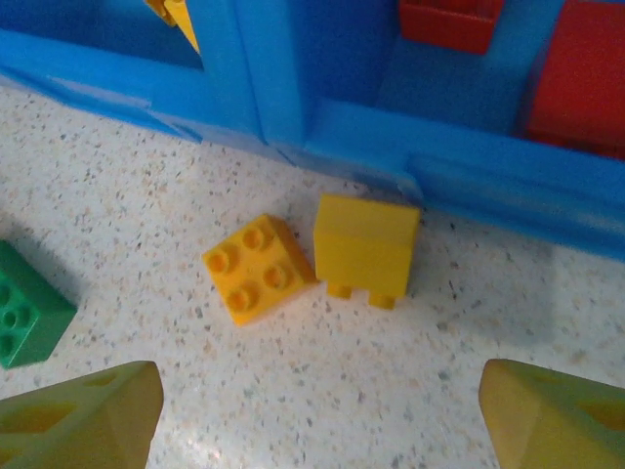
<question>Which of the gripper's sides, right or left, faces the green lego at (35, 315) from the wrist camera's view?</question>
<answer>left</answer>
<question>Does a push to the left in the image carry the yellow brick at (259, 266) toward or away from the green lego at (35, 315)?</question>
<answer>toward</answer>
